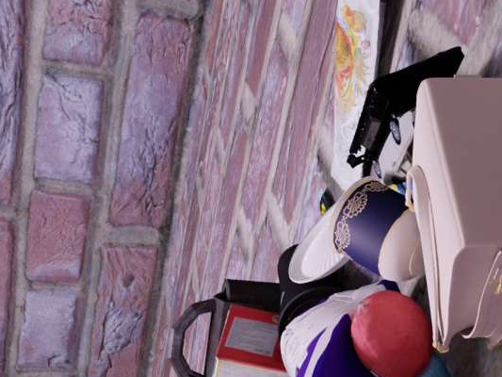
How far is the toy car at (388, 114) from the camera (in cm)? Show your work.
Opposite edges: (462, 49), (362, 176)
Actual span parallel to the image plane ≈ 15.4 cm
Span in pixels = √((462 − 362)² + (176 − 49)²) = 162 px
Focal length ≈ 860 px
Distance from the camera = focal length × actual span / span in pixels = 860 × 15.4 / 162 = 81.8 cm
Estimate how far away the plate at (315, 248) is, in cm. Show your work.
Opposite edges: (336, 209), (288, 270)
Actual span parallel to the image plane ≈ 9.4 cm
Span in pixels = √((336 − 288)² + (270 − 209)²) = 78 px
Distance from the camera = focal length × actual span / span in pixels = 860 × 9.4 / 78 = 103.6 cm
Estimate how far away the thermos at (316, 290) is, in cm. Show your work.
Opposite edges: (278, 331), (342, 284)
Actual span parallel to the image plane ≈ 10.2 cm
Span in pixels = √((342 − 278)² + (331 − 284)²) = 79 px
Distance from the camera = focal length × actual span / span in pixels = 860 × 10.2 / 79 = 111.0 cm
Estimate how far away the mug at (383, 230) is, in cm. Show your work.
Opposite edges: (377, 179), (377, 275)
Actual span parallel to the image plane ≈ 9.5 cm
Span in pixels = 275 − 179 = 96 px
Distance from the camera = focal length × actual span / span in pixels = 860 × 9.5 / 96 = 85.1 cm
